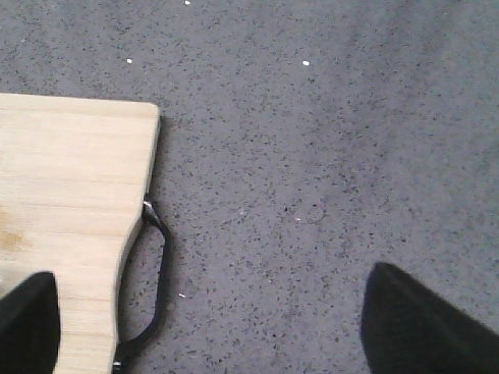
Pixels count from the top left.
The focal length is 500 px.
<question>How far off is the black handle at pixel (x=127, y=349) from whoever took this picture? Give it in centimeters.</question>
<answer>26.4</answer>
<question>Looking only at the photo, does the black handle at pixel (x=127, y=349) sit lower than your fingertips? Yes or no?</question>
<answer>yes</answer>
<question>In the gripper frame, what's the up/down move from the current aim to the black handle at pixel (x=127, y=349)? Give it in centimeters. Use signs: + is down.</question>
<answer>11.1</answer>
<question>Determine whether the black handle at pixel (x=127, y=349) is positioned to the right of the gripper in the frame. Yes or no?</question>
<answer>no</answer>
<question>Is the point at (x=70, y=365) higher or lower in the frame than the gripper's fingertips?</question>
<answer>lower</answer>
